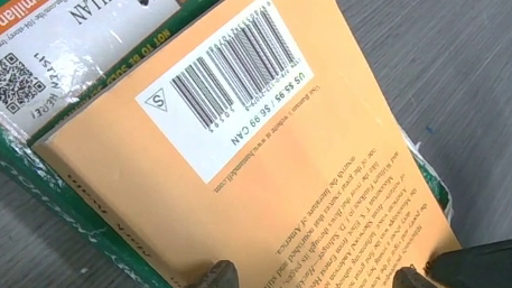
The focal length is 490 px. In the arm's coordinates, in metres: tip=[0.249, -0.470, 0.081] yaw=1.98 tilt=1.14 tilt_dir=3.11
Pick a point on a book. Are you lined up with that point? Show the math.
Book: at (235, 157)
Where the gripper would land, going straight down: (274, 272)
Offset right in the image: about -0.018 m
Offset up in the image: about 0.036 m
Image right, in the arm's axes = (cos(yaw), sin(yaw)) = (cos(1.98), sin(1.98)) = (-0.398, 0.917)
Image up, in the arm's axes = (-sin(yaw), cos(yaw)) = (-0.917, -0.398)
Move = offset right * image right + offset up * image up = -0.018 * (-0.398, 0.917) + 0.036 * (-0.917, -0.398) = (-0.026, -0.031) m
Target = tip + move = (0.249, -0.470) + (-0.026, -0.031) = (0.223, -0.501) m
Length of the move = sqrt((-0.026)^2 + (-0.031)^2) = 0.040 m
Lined up (within 0.02 m)? 0.040 >= 0.02, so no
